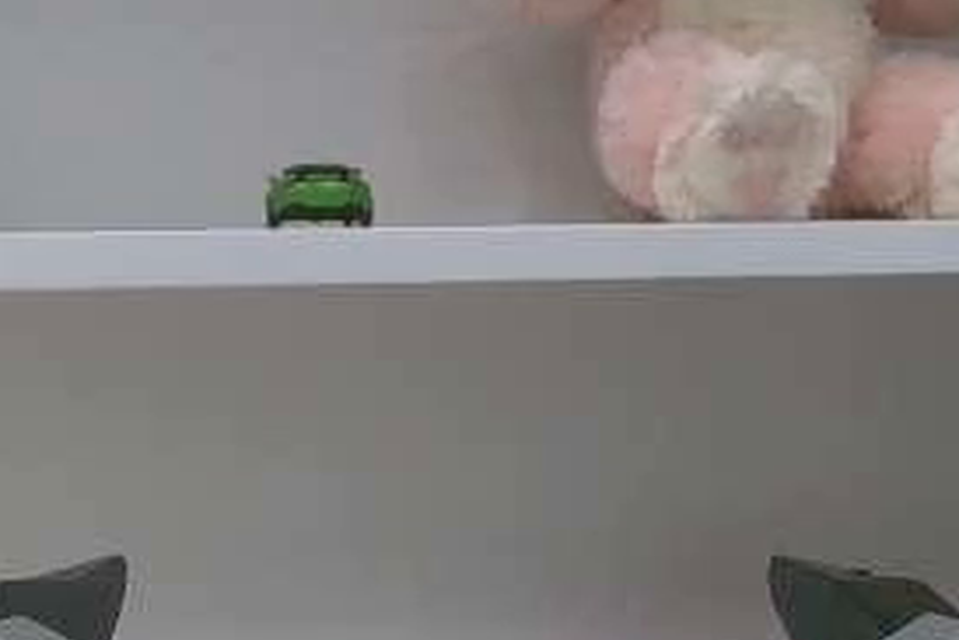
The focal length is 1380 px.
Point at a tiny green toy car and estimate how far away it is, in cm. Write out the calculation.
Location: (323, 194)
Edge pixels: (267, 195), (372, 195)
Apparent size = 372 - 267 = 105 px
Real size: about 3.9 cm
Distance = focal length * real size / apparent size = 1380 * 3.9 / 105 = 51.3 cm
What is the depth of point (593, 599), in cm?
70.6
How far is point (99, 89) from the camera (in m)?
0.671
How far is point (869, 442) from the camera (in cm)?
71.9
